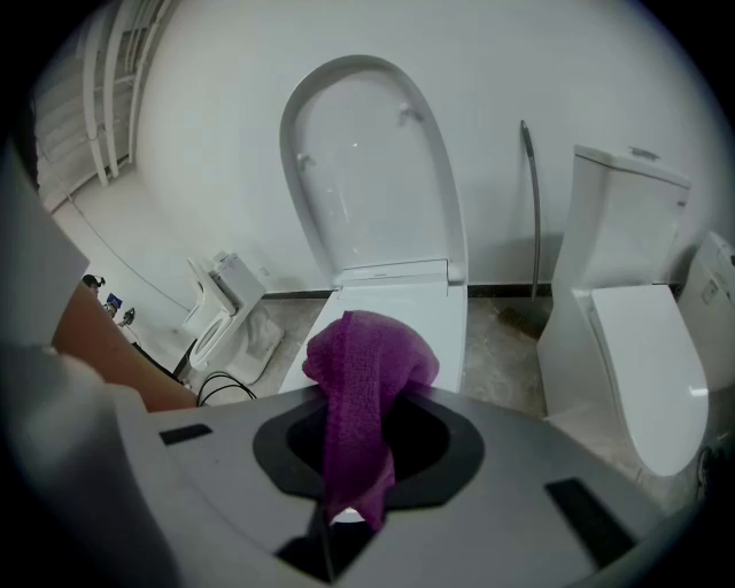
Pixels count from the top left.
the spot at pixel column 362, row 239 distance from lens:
46.4 cm
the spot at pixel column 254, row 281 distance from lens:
101.0 cm
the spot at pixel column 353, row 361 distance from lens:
7.7 cm
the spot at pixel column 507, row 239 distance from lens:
61.2 cm
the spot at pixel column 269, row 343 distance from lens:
116.5 cm
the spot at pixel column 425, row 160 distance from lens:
29.2 cm
